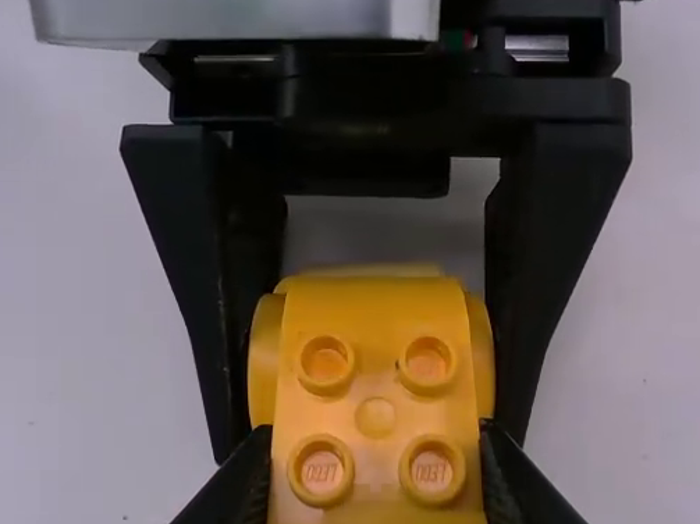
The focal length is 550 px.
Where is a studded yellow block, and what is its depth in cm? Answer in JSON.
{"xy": [376, 463], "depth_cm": 8.1}
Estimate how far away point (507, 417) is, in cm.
12.1
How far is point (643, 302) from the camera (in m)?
0.159
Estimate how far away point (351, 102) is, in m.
0.107
